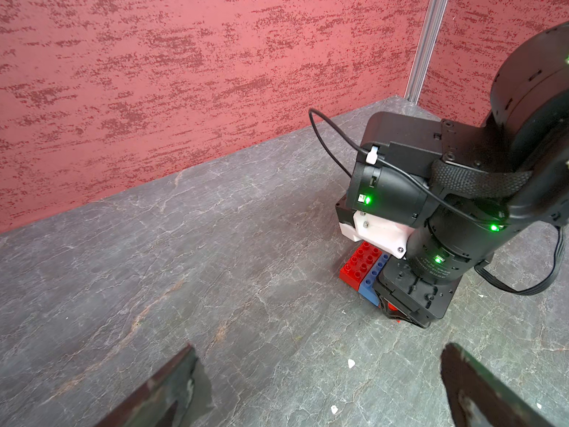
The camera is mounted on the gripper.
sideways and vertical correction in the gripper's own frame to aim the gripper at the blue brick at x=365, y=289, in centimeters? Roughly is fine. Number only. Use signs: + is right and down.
(6, 14)
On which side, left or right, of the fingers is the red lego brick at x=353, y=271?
right
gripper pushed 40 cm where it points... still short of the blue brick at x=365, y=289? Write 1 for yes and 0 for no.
0
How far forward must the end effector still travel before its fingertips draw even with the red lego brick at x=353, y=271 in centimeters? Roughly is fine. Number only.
21
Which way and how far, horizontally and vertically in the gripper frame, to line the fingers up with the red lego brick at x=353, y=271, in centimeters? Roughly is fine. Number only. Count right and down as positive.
(5, 13)
